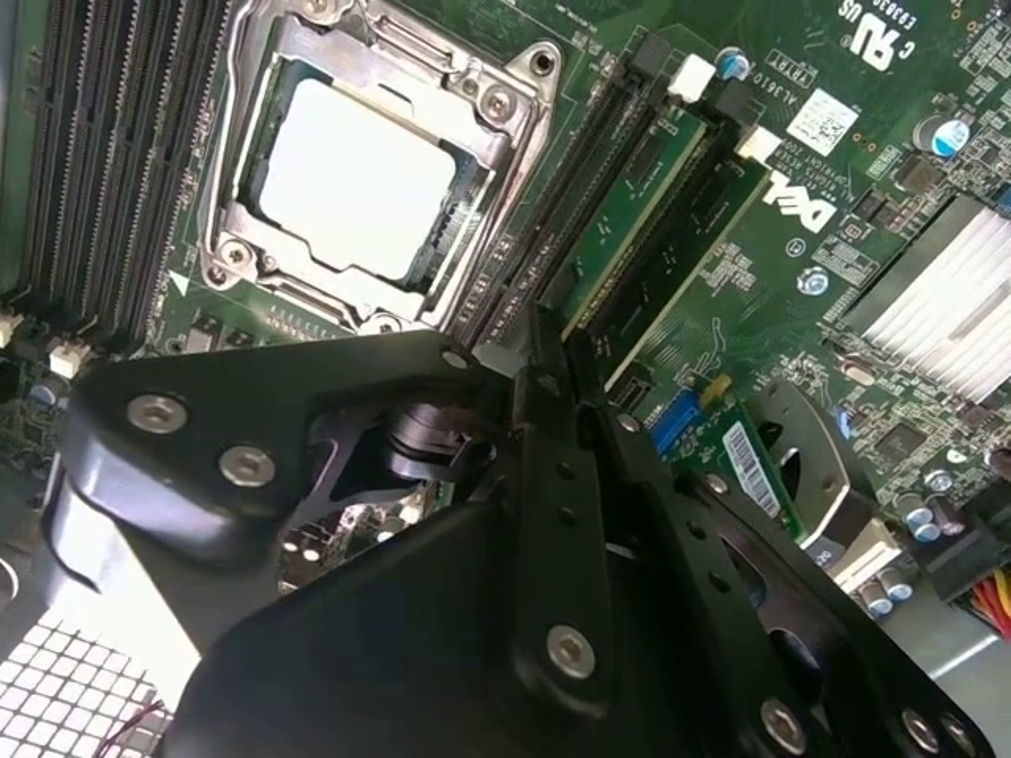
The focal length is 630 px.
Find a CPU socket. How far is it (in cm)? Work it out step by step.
Pixel: (381, 149)
Edges: (224, 131), (514, 201)
Apparent size = sqrt((514 - 224)^2 + (201 - 131)^2) = 298 px
True size: about 7.7 cm
Distance = focal length * true size / apparent size = 630 * 7.7 / 298 = 16.3 cm
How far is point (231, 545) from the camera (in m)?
0.070
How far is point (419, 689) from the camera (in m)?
0.062
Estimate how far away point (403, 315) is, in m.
0.181
